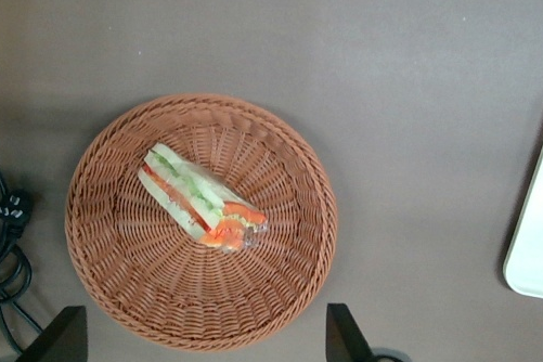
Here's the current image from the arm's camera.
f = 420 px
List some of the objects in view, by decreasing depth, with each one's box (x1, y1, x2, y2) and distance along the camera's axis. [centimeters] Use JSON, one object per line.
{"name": "brown wicker basket", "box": [66, 94, 337, 351], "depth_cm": 50.9}
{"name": "wrapped sandwich", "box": [138, 143, 268, 251], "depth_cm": 38.0}

